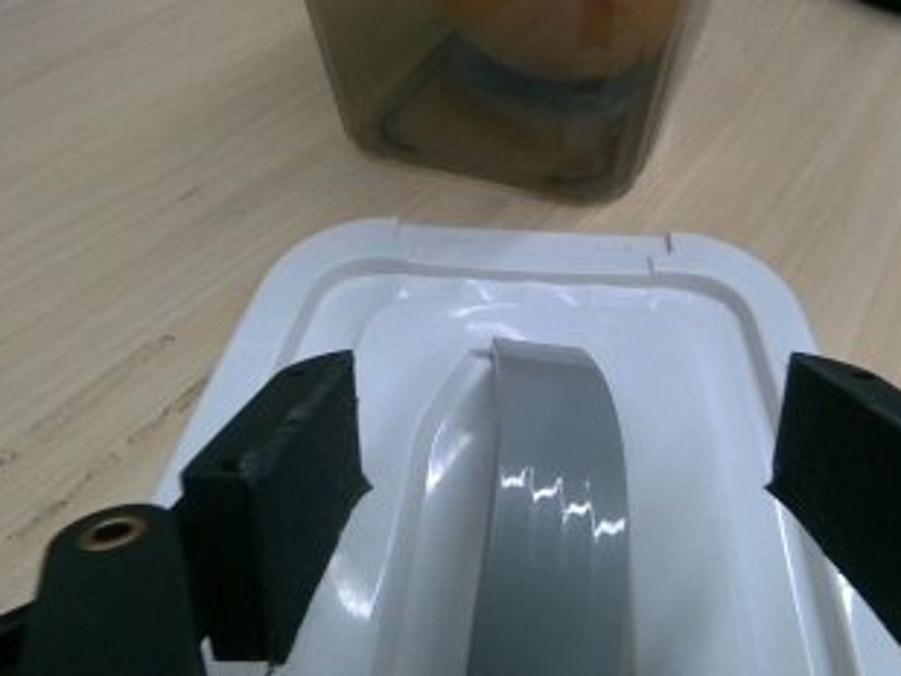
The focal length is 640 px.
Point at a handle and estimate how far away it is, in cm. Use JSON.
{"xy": [552, 482], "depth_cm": 11.6}
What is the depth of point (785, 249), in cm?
23.1
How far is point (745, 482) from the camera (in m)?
0.157
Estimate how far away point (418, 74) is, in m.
0.223
